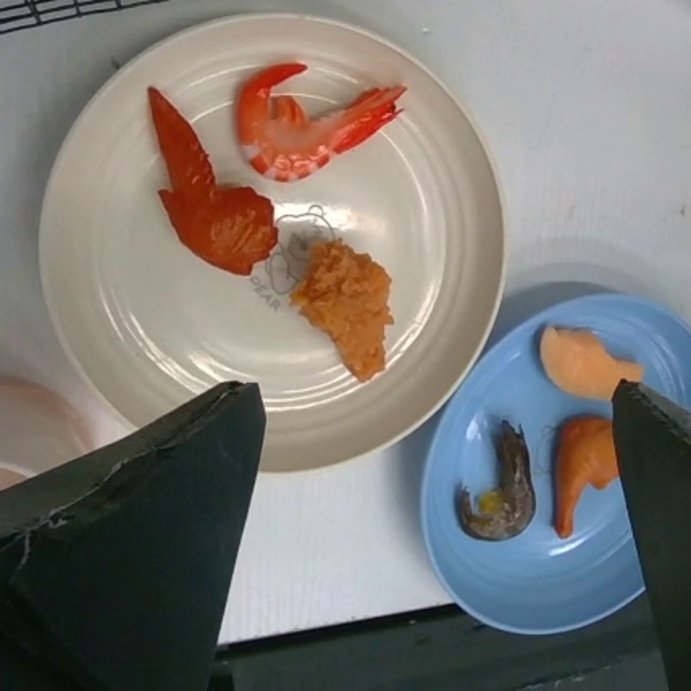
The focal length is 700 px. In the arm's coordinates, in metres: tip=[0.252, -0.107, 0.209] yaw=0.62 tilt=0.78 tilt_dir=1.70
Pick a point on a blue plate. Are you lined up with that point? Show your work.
Blue plate: at (540, 585)
Going straight down, the gripper lands at: (266, 277)
Offset right in the picture ≈ 0.147 m
Offset up in the picture ≈ -0.191 m
Picture right, in the arm's axes = (cos(yaw), sin(yaw)) = (cos(0.62), sin(0.62)) = (0.814, 0.581)
Picture up, in the arm's axes = (-sin(yaw), cos(yaw)) = (-0.581, 0.814)
Move = offset right * picture right + offset up * picture up = 0.147 * (0.814, 0.581) + (-0.191) * (-0.581, 0.814) = (0.231, -0.070) m
New position = tip + move = (0.252, -0.107) + (0.231, -0.070) = (0.483, -0.177) m
Distance to move = sqrt(0.231^2 + (-0.070)^2) = 0.241 m
Lined up (within 0.02 m)? 0.241 >= 0.02, so no
